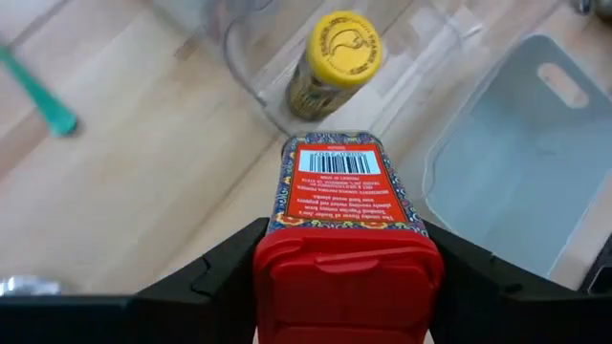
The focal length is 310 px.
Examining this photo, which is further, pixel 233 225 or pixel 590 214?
pixel 590 214

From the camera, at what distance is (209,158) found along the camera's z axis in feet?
0.93

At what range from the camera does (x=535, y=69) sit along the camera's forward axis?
0.30 meters

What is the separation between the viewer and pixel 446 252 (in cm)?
7.7

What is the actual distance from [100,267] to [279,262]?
0.851ft

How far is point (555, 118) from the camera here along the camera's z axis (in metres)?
0.33

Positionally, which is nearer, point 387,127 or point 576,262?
point 387,127

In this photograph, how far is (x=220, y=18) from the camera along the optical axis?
0.948 ft

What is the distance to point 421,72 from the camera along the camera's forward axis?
12.96 inches

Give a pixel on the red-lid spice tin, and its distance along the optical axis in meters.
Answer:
(344, 191), 0.094 meters

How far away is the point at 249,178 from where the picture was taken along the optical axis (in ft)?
0.95

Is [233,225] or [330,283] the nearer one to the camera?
[330,283]

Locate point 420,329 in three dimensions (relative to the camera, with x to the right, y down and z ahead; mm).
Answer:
(29, 40, 80)

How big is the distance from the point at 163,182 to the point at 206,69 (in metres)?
0.11

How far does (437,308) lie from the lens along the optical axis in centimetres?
8.1

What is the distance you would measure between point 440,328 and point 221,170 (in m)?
0.24

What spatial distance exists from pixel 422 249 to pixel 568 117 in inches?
14.02

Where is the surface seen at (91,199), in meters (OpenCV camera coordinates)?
(-0.185, 0.020, 0.260)
